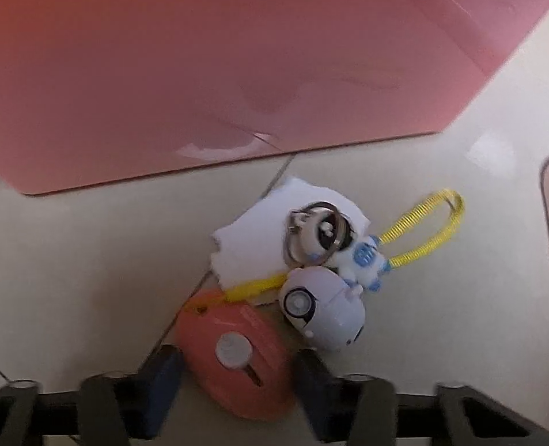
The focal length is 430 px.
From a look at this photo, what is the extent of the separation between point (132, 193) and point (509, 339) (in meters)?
0.206

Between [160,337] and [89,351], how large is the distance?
0.112 ft

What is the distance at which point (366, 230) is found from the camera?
0.203 m

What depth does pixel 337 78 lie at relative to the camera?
139 millimetres

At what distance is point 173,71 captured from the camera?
0.375ft

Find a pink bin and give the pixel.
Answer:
[191,33]

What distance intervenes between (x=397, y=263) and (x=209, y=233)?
0.090m

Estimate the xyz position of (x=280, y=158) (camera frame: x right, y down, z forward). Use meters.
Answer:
(0.003, -0.032, 0.215)

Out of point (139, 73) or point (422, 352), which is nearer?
point (139, 73)

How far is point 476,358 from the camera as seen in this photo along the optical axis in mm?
187

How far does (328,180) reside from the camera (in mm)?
215

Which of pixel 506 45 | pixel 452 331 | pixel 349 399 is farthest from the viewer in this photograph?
pixel 452 331

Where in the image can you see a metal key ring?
[315,229]

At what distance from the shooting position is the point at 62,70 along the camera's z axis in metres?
0.099

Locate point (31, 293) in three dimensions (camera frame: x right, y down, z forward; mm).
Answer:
(-116, 32, 180)

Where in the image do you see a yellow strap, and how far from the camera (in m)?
(427, 229), 0.211 m

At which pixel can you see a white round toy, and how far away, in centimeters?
(326,312), 16.8 centimeters

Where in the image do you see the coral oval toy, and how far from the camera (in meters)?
(240, 364), 0.148 meters

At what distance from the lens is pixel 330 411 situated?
0.093 metres

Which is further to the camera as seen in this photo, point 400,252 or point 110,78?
point 400,252

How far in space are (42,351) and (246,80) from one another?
148mm

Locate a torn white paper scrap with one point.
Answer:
[254, 240]

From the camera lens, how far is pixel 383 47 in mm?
125
